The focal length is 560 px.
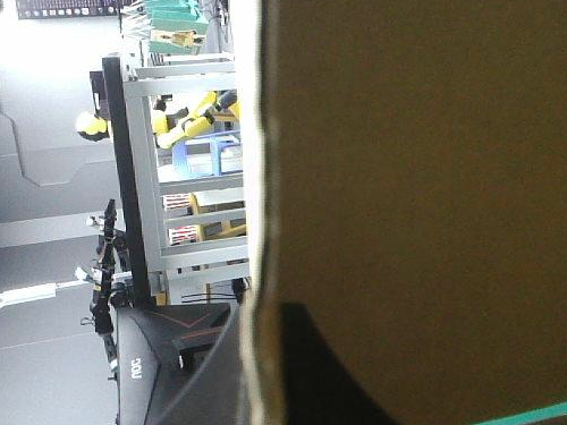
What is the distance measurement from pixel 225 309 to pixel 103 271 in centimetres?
46.4

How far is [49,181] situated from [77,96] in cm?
81.4

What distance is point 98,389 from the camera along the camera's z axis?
3.581 meters

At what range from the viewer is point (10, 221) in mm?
5074

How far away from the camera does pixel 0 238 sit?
16.463 ft

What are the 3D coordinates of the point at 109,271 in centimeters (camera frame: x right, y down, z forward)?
(-61.0, 20.7, 196.0)

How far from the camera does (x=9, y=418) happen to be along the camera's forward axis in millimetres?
3400

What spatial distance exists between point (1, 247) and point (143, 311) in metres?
3.848

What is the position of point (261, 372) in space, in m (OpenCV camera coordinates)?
(-0.004, 0.026, 0.093)

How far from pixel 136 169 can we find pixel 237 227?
1.923 m

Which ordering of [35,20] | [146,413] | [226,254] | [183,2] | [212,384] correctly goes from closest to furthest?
[212,384]
[146,413]
[226,254]
[183,2]
[35,20]

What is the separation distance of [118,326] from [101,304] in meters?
0.247

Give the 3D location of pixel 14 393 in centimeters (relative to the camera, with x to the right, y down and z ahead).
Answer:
(-170.9, 115.2, 357.4)

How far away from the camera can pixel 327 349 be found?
0.096m

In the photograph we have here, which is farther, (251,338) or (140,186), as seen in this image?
(140,186)

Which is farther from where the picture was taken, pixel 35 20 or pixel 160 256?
pixel 35 20

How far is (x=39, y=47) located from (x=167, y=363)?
410.8 centimetres

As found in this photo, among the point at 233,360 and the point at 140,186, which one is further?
the point at 140,186

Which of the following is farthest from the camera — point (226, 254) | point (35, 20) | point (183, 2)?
point (35, 20)

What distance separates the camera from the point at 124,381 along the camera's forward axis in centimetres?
150.9

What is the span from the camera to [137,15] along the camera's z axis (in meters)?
3.461

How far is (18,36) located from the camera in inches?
185.82

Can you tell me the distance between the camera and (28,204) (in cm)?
507.3
